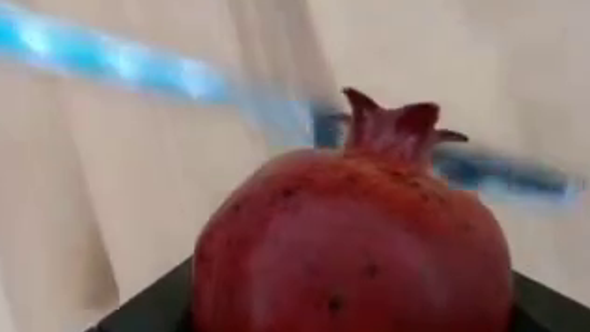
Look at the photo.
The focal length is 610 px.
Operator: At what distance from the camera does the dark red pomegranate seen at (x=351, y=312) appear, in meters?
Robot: roughly 0.071 m
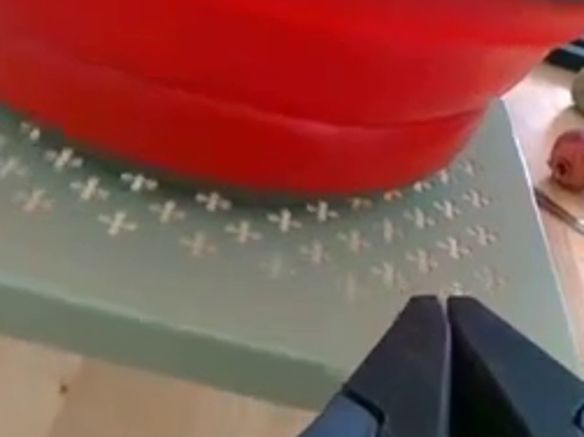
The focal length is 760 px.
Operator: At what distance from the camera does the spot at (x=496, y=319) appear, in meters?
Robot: roughly 0.096 m
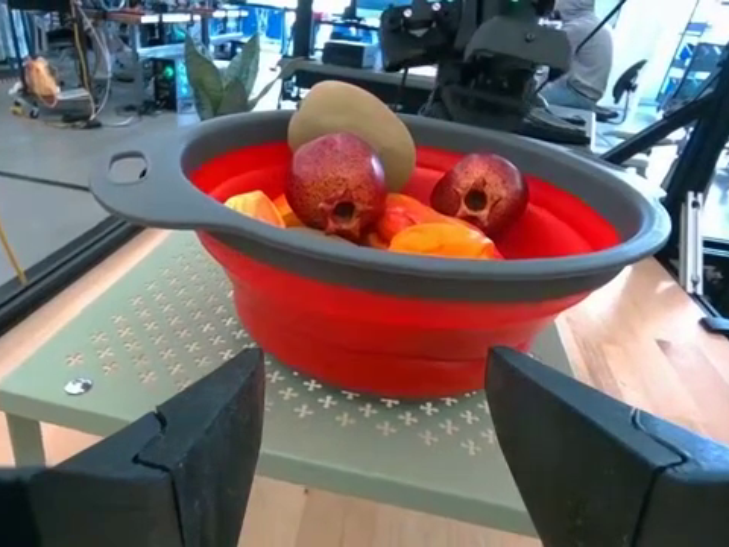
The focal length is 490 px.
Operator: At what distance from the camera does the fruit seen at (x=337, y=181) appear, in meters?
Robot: roughly 0.207 m
